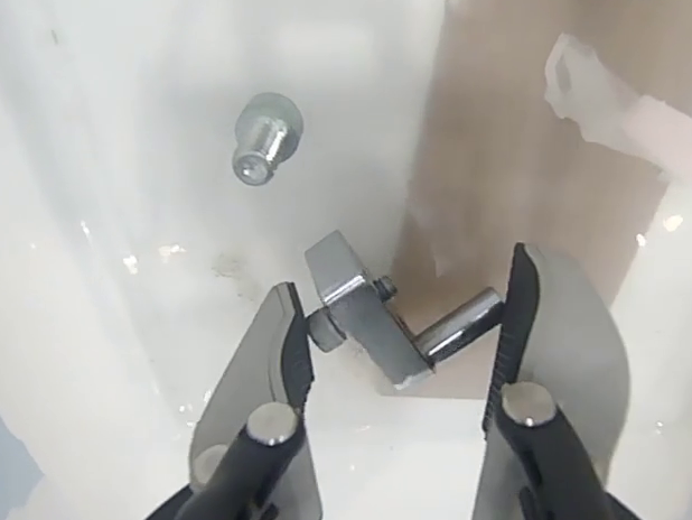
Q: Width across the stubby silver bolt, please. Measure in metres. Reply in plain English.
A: Measured across, the stubby silver bolt comes to 0.014 meters.
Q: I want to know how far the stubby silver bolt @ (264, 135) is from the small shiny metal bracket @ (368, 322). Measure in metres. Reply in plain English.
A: As the crow flies, the stubby silver bolt to the small shiny metal bracket is 0.046 meters.
